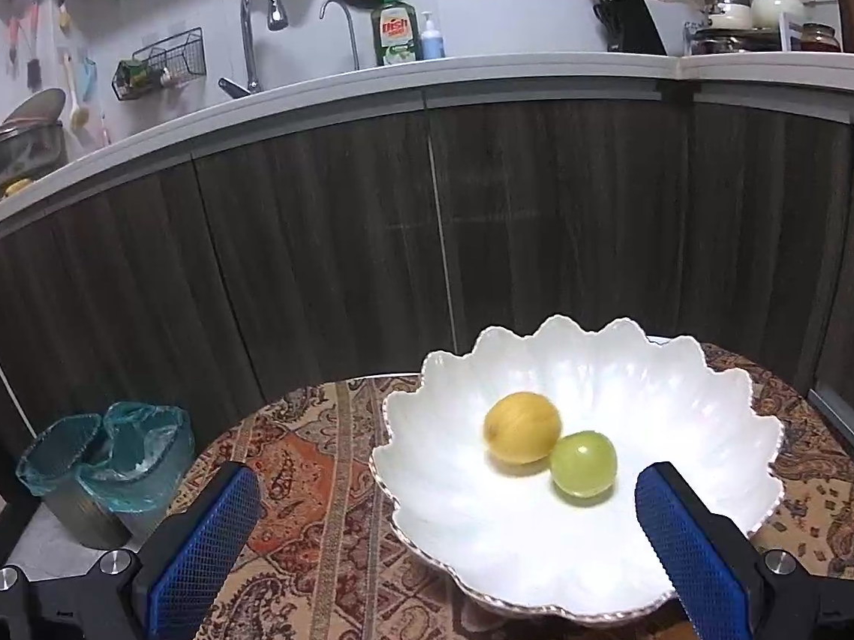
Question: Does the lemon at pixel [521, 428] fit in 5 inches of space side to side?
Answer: Yes.

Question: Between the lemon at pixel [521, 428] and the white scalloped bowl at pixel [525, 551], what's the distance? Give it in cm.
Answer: 8.9 centimetres.

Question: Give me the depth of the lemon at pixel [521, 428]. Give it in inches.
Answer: 12.8 inches.

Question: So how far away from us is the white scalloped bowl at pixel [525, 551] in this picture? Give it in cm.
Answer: 27.5 centimetres.

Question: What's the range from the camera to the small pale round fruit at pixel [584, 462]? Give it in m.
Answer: 0.292 metres.

